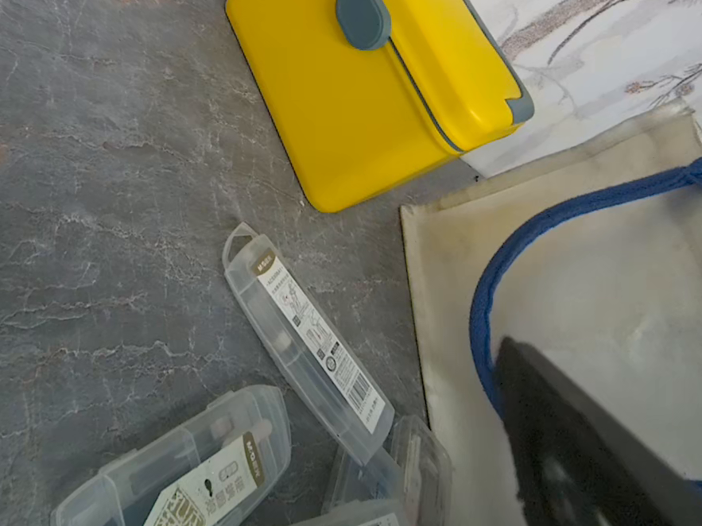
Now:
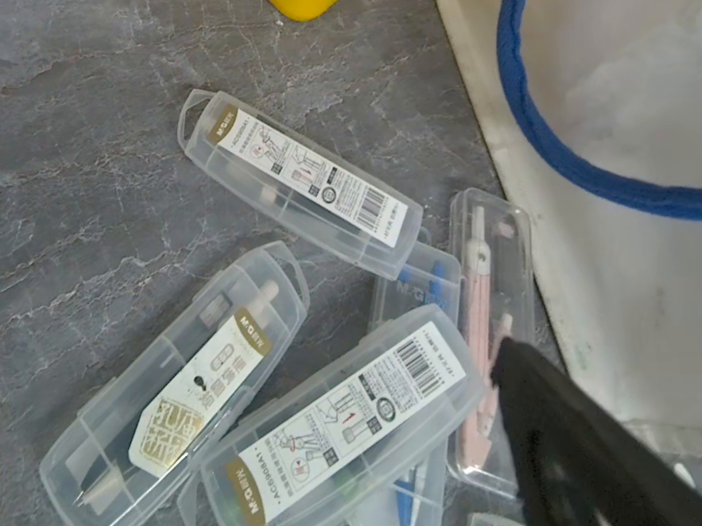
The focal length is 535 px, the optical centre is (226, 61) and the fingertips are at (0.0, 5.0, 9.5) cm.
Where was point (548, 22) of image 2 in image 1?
[509, 302]
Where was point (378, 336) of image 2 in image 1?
[344, 511]
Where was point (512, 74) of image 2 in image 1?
[480, 330]
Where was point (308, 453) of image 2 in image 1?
out of view
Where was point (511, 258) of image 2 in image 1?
[431, 496]
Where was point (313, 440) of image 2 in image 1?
out of view
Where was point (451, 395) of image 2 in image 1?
out of view
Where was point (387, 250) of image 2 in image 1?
[366, 434]
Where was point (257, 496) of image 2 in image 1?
out of view
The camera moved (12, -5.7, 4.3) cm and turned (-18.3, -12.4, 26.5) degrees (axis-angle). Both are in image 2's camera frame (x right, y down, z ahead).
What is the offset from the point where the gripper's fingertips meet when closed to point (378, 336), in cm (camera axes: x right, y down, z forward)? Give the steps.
Same point in image 1: (344, 511)
Lens distortion: small
With the camera's turn undone = (344, 511) rotated by (18.3, 12.4, -26.5) degrees = (582, 197)
Shift in x = 582 − 378 = 204 px
Pixels from centre = 582 − 226 = 356 px
Depth = (focal length × move right − pixels from centre × move ahead) ÷ shift = (535 × 12 − 356 × 4.3) ÷ 204 = (6420 − 1530.8) ÷ 204 = 4889.2 ÷ 204 = 24.0 cm
Right of the camera ≈ 6.8 cm
Down from the camera ≈ 11.6 cm
Offset = (right, down, depth) − fingertips = (6.8, 11.6, 24.0) − (0.0, 5.0, 9.5) = (6.8, 6.6, 14.5) cm
Would closing now pinch that exact spot? no
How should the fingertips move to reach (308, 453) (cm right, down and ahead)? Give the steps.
Same point in image 1: out of view, so can't triangulate
Depth ≈ 21.8 cm
Right of the camera ≈ 3.3 cm
Down from the camera ≈ 15.0 cm
Offset = (right, down, depth) − fingertips = (3.3, 15.0, 21.8) − (0.0, 5.0, 9.5) = (3.3, 10.0, 12.3) cm
Would closing now pinch that exact spot? no
